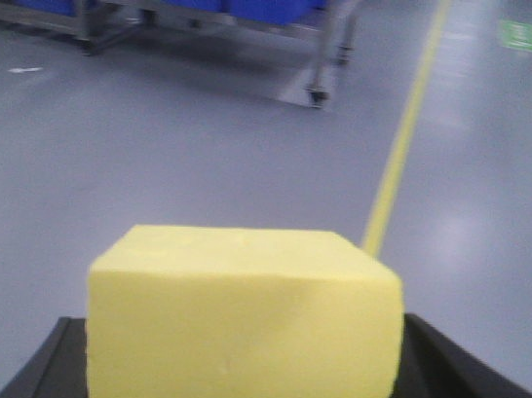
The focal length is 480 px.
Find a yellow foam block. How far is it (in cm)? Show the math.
Pixel: (243, 341)
Edges: (87, 345), (400, 345)
Apparent size = 400 - 87 = 313 px
True size ~ 5.8 cm
Depth = focal length * true size / apparent size = 480 * 5.8 / 313 = 8.9 cm
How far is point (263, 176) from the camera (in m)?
1.94
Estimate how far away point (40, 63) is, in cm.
266.2
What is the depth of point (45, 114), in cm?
223.5
